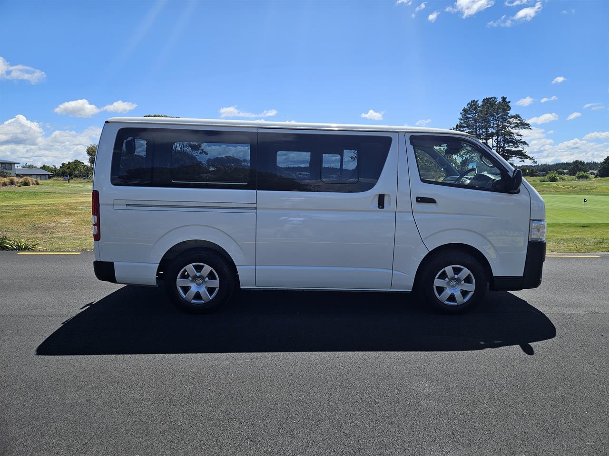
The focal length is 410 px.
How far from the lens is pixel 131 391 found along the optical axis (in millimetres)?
3107

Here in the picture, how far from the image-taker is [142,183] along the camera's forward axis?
474 cm

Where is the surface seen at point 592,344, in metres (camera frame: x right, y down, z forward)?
(2.89, 1.17, 4.09)

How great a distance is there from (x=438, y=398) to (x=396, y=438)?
25.6 inches

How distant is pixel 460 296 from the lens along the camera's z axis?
4879 millimetres

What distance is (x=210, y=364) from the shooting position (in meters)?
3.59

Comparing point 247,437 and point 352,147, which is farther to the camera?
point 352,147

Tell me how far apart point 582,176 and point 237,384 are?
81416 millimetres

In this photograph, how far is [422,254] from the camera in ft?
15.8

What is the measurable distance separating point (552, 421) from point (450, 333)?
162 cm

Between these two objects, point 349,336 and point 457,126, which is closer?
point 349,336

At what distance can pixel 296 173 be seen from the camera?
4742 millimetres

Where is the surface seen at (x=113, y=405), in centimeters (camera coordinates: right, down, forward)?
(-136, 127, 291)

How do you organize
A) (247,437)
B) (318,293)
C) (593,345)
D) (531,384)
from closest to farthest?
1. (247,437)
2. (531,384)
3. (593,345)
4. (318,293)

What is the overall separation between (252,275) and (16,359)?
7.81 feet

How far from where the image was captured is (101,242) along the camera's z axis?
190 inches

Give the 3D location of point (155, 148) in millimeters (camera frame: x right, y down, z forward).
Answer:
(-1733, -923, 4750)

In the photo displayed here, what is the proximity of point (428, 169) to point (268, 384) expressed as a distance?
3.03m

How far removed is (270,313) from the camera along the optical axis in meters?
4.96

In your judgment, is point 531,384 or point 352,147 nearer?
point 531,384

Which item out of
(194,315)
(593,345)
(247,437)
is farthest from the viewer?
(194,315)

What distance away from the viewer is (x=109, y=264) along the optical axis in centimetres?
486

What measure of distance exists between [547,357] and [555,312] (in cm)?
159
